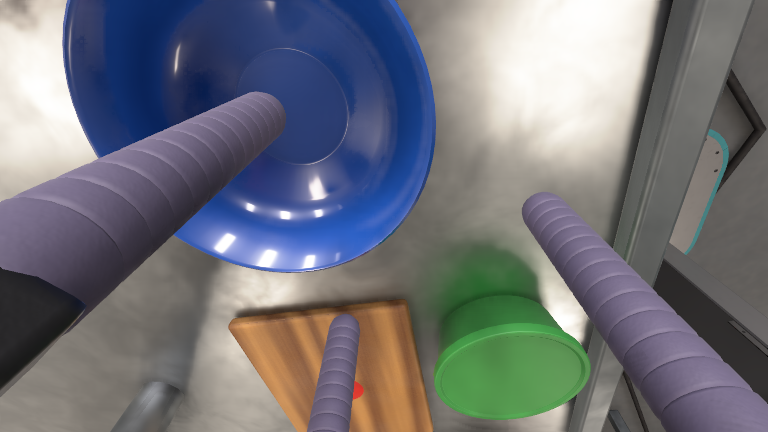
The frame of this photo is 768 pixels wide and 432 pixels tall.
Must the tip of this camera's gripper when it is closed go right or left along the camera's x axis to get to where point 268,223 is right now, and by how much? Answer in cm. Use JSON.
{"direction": "left", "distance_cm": 8.0}

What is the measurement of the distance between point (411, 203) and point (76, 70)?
163mm

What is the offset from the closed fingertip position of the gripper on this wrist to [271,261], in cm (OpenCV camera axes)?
(-7.1, 2.5, 5.2)

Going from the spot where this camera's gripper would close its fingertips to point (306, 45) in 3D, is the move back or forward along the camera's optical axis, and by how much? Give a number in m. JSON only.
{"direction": "forward", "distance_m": 0.035}

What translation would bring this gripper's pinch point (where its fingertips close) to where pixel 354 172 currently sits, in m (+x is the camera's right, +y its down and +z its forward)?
(-0.021, -0.034, 0.068)

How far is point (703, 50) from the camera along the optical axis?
0.537ft

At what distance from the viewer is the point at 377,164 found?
200mm

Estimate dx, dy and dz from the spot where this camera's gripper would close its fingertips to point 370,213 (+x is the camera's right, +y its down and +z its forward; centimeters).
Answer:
(-0.9, -0.6, 5.3)

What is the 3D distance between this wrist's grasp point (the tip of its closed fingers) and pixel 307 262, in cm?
7.5

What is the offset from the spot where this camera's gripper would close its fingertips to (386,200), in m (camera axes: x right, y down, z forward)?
(0.001, -0.014, 0.045)

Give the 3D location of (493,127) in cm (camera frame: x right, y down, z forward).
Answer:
(7.4, -6.0, 20.7)

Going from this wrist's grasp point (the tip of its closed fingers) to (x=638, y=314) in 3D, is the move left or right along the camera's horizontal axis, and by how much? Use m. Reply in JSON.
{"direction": "right", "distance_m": 0.059}

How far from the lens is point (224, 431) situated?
1.438 feet

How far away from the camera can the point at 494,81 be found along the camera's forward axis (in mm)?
192

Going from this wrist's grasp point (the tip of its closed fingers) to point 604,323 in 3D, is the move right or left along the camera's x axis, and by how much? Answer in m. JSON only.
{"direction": "right", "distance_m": 0.055}

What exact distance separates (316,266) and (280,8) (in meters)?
0.14

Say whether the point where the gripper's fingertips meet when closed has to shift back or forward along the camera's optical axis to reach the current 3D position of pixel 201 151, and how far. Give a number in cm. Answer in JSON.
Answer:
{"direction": "back", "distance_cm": 7.7}

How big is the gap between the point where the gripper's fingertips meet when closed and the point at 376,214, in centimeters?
4.9

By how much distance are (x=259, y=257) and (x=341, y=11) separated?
0.15 metres

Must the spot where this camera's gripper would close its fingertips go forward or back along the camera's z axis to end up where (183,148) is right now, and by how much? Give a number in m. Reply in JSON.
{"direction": "back", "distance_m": 0.080}
